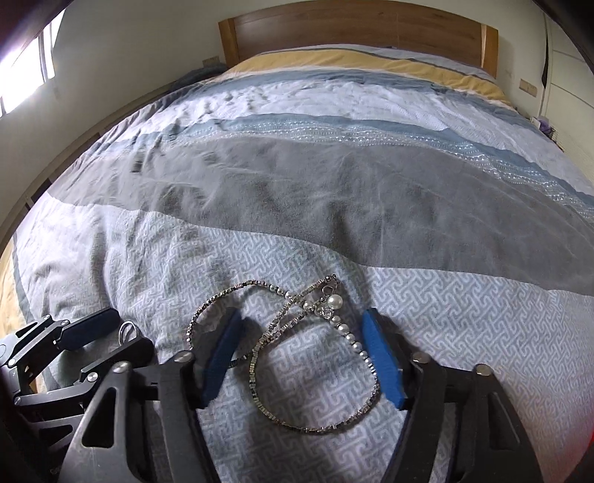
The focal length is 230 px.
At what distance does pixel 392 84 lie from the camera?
0.48m

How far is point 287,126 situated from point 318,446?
313 millimetres

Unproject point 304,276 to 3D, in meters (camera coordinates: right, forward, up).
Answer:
(0.001, 0.118, -0.012)

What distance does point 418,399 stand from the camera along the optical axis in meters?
0.05

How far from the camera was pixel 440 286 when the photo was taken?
0.10 meters

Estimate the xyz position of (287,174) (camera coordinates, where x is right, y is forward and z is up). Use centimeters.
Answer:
(-1.2, 18.1, 6.4)

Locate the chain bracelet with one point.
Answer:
[286,357]

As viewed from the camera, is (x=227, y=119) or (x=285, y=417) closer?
(x=285, y=417)

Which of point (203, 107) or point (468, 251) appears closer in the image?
point (468, 251)

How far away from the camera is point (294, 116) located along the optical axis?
0.975 feet

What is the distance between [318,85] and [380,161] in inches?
17.30

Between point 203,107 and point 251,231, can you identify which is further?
point 203,107

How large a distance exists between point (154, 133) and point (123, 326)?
478 mm

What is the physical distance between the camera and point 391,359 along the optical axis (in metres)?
0.07

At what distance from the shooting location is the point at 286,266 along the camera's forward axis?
12.3 cm

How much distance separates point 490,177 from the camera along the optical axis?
16.4 centimetres

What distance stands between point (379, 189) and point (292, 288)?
9.9 cm

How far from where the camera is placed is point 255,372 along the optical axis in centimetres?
9.0
